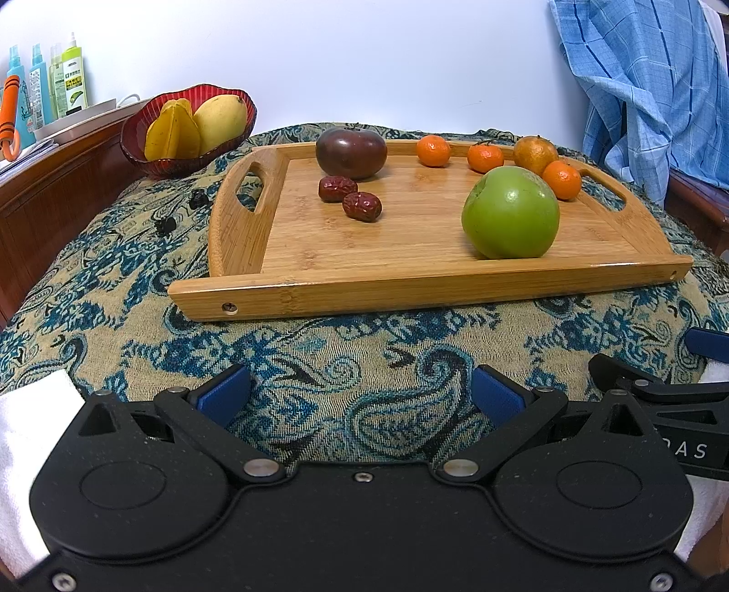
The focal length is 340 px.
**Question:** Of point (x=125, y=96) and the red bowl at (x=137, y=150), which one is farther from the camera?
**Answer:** Point (x=125, y=96).

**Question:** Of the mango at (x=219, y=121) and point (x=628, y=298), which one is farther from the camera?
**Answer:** The mango at (x=219, y=121).

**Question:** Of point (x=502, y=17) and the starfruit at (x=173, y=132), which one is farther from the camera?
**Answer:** Point (x=502, y=17).

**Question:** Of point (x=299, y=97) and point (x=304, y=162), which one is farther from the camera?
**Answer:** Point (x=299, y=97).

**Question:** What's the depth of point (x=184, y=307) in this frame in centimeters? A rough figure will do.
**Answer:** Approximately 16 centimetres.

